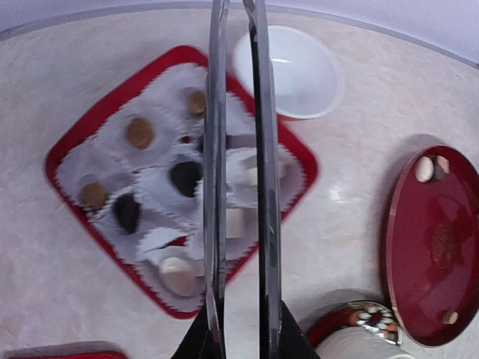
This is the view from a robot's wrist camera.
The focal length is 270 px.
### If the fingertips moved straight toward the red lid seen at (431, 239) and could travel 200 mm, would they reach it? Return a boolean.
False

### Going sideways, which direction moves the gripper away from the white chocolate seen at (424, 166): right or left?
Left

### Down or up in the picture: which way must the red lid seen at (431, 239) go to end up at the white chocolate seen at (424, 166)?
Up

